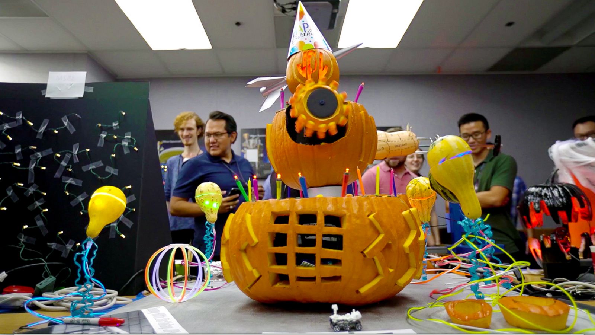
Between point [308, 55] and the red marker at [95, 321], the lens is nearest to the red marker at [95, 321].
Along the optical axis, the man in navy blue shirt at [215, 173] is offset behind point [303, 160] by 1.00 m.
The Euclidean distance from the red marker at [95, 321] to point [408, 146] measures 1.11 m.
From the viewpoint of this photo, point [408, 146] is 1.62 m away.
